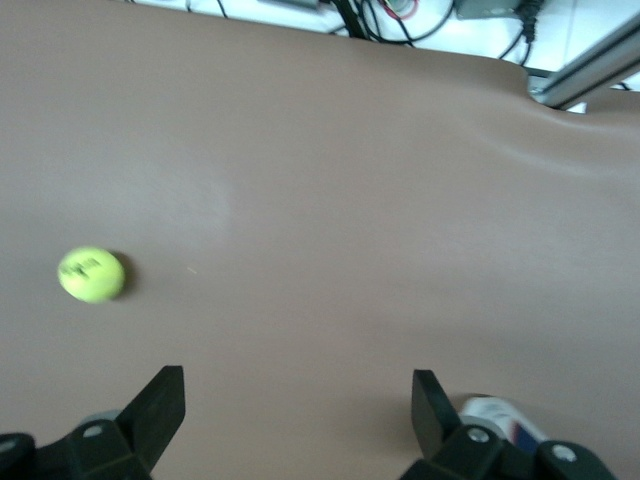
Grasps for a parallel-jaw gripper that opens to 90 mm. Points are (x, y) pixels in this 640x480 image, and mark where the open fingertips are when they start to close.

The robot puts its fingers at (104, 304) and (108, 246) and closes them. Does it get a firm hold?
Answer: Yes

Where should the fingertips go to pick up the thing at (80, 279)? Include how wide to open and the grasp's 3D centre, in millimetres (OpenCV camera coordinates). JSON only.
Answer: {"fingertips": [[91, 241], [101, 308]], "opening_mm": 89, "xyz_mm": [-298, 40, 505]}

